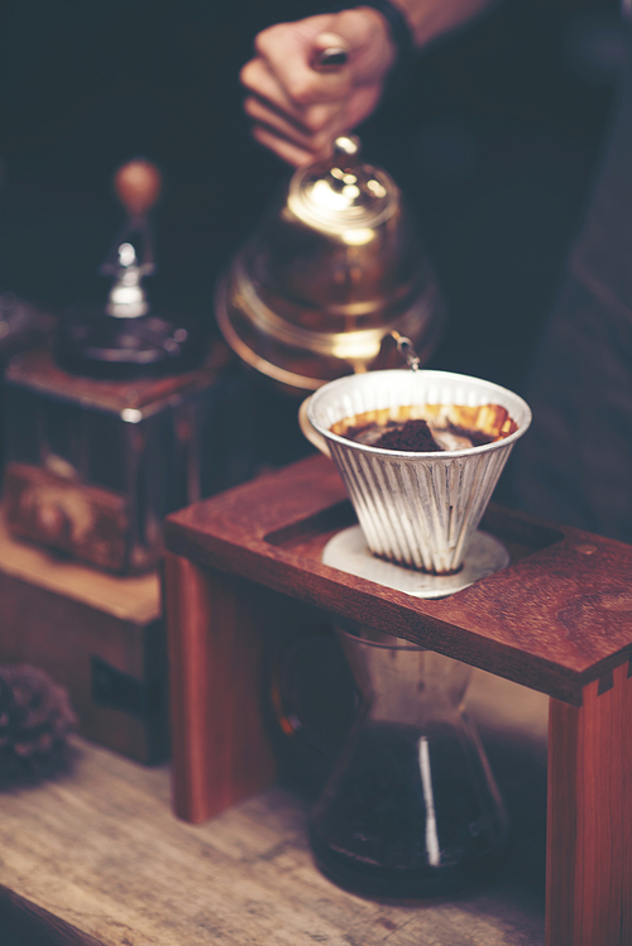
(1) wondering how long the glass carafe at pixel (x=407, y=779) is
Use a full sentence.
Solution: The span of the glass carafe at pixel (x=407, y=779) along its longest direction is 0.144 m.
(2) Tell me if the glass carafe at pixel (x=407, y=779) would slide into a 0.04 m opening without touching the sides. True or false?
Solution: false
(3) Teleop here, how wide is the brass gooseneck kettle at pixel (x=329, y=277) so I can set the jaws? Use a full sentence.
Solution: Width-wise, the brass gooseneck kettle at pixel (x=329, y=277) comes in at 0.146 m.
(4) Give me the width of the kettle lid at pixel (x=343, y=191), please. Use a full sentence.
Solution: From the image, the width of the kettle lid at pixel (x=343, y=191) is estimated at 0.067 m.
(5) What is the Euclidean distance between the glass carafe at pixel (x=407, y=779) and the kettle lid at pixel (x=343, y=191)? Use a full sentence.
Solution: From the glass carafe at pixel (x=407, y=779) to the kettle lid at pixel (x=343, y=191) it is 0.352 m.
